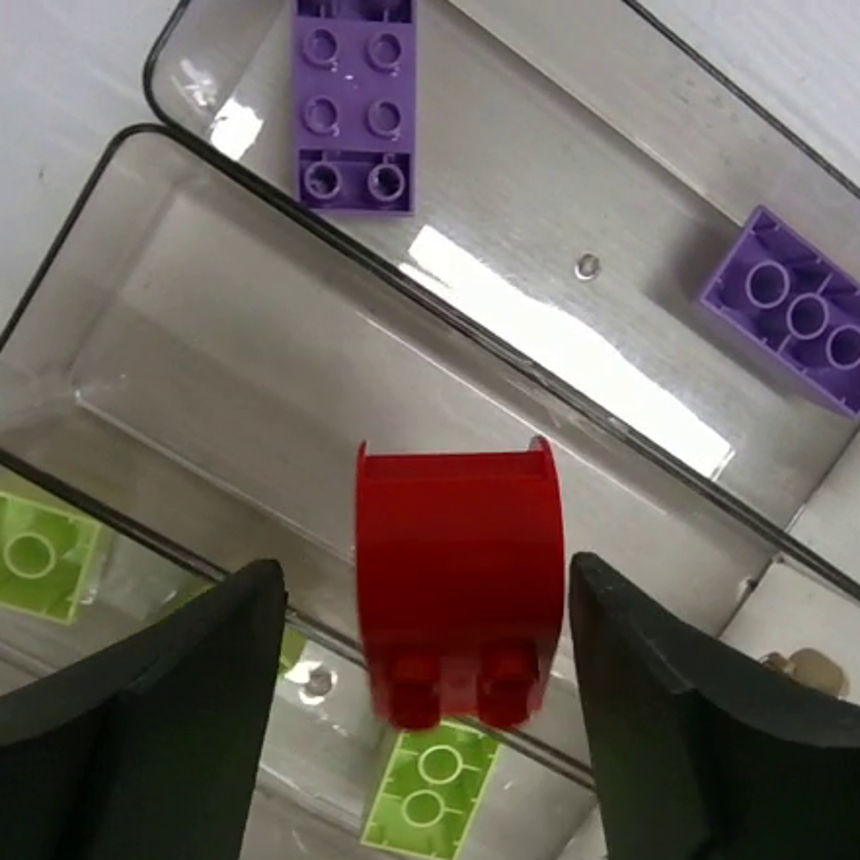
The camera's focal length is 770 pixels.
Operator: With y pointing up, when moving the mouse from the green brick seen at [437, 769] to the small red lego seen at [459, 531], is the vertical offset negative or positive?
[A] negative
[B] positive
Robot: B
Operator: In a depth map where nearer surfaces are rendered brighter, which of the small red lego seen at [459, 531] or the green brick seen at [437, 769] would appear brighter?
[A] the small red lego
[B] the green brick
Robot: A
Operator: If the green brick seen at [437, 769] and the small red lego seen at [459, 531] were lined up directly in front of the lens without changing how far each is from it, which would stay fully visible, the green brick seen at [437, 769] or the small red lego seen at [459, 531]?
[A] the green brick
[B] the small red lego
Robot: B
